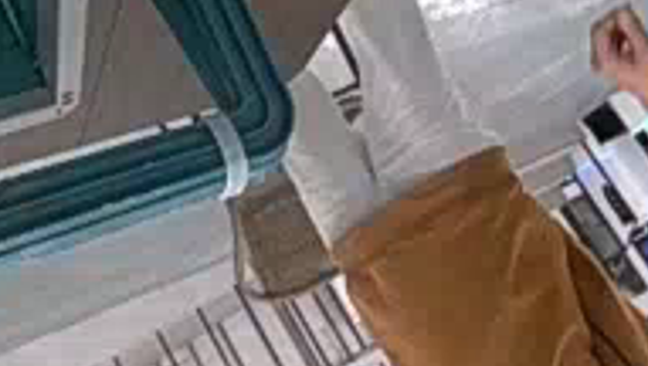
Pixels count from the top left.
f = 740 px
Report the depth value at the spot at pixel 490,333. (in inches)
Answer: 45.1 inches
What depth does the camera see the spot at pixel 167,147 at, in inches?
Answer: 5.7 inches
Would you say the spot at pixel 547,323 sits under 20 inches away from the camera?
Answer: no
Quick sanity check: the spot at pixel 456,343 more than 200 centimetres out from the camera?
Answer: no
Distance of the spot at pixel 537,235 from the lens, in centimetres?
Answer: 120.9 centimetres
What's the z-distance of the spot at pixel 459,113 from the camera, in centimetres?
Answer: 127.2 centimetres
